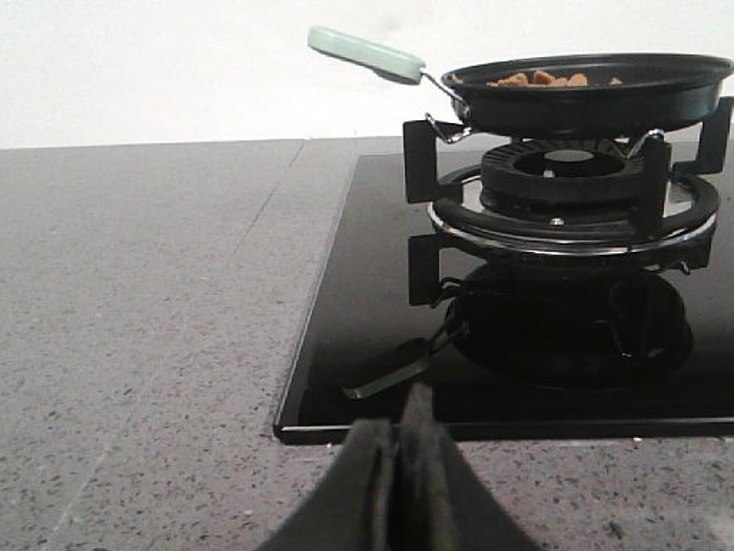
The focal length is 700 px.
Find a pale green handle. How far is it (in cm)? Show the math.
Pixel: (391, 63)
Edge pixels: (308, 35), (422, 73)
Apparent size = √((422 - 308)² + (73 - 35)²) = 120 px
Physical size ≈ 6.4 cm
Depth = focal length × physical size / apparent size = 700 × 6.4 / 120 = 37.3 cm
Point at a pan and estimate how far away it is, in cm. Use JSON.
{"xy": [667, 92], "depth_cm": 34.5}
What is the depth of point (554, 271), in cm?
36.5
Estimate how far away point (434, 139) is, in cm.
41.9
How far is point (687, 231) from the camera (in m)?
0.396
